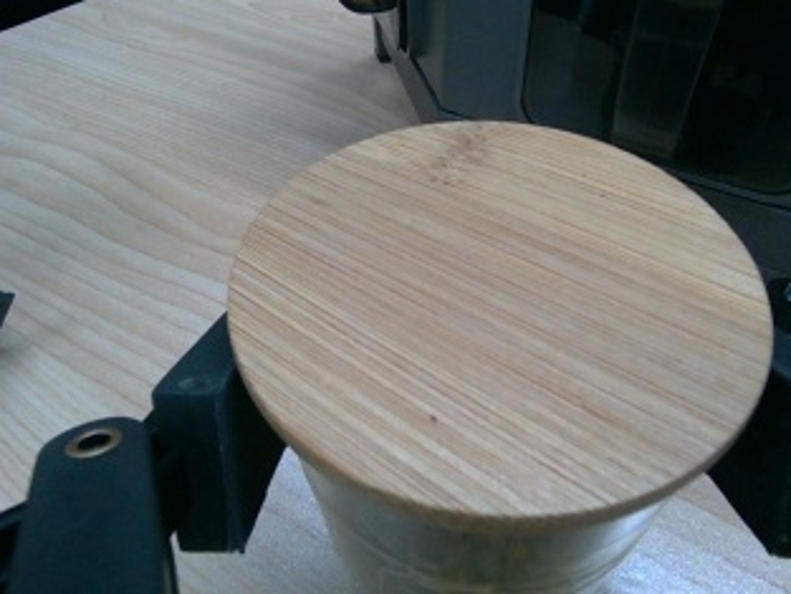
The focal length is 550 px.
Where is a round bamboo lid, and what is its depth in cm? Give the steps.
Pixel: (501, 319)
Endpoints: (231, 305), (770, 347)
Apparent size = √((770 - 231)² + (347 - 305)²) = 541 px
Real size ≈ 5.5 cm
Depth = focal length × real size / apparent size = 550 × 5.5 / 541 = 5.6 cm
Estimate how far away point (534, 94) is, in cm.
16.3
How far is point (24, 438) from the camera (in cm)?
14.9
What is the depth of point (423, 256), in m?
0.063
